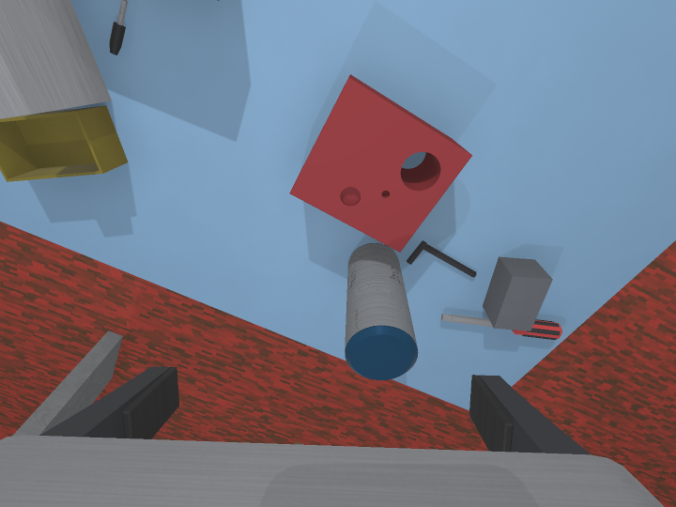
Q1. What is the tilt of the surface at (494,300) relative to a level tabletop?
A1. 90°

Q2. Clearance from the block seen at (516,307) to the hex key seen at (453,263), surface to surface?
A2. 0.018 metres

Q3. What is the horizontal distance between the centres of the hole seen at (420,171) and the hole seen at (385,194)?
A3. 0.030 metres

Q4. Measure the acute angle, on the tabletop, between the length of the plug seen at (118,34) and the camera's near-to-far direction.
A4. 25°

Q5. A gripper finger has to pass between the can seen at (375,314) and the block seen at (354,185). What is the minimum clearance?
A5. 0.024 metres

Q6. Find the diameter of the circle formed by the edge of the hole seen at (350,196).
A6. 0.016 metres

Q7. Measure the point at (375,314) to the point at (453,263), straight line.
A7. 0.142 metres

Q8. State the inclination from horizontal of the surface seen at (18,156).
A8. 90°

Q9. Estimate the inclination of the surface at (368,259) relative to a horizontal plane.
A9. 90°

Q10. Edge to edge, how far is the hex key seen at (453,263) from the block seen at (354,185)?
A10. 0.035 metres

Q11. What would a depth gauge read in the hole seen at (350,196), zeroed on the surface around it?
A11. 0.005 metres

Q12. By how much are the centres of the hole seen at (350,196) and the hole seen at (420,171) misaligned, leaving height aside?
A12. 0.055 metres

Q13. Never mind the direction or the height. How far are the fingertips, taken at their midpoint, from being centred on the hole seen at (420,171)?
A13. 0.066 metres

